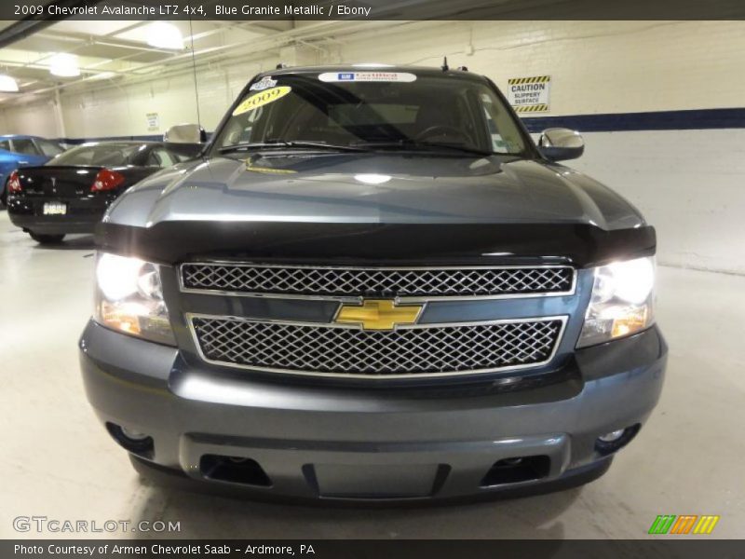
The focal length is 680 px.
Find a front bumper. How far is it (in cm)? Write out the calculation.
Location: (369, 419)
Opposite edges: (99, 415), (643, 419)
Apparent span = sqrt((643 - 99)^2 + (419 - 415)^2) = 544 px
Actual span ≈ 175.3 cm
Distance from the camera = focal length * actual span / apparent span = 680 * 175.3 / 544 = 219.1 cm
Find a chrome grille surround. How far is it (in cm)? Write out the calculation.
Location: (377, 281)
Opposite edges: (179, 279), (575, 281)
Apparent span = sqrt((575 - 179)^2 + (281 - 279)^2) = 396 px
Actual span ≈ 126.6 cm
Distance from the camera = focal length * actual span / apparent span = 680 * 126.6 / 396 = 217.4 cm
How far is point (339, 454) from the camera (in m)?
2.15
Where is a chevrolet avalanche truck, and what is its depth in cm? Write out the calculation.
Location: (372, 298)
Opposite edges: (98, 298), (652, 298)
Apparent span = 652 - 98 = 554 px
Actual span ≈ 182.2 cm
Distance from the camera = focal length * actual span / apparent span = 680 * 182.2 / 554 = 223.6 cm
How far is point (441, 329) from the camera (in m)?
2.20
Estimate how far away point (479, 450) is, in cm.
216.5
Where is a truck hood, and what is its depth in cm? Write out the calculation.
Location: (372, 193)
Opposite edges: (127, 193), (637, 211)
Apparent span = sqrt((637 - 127)^2 + (211 - 193)^2) = 510 px
Actual span ≈ 184.5 cm
Distance from the camera = focal length * actual span / apparent span = 680 * 184.5 / 510 = 246.0 cm
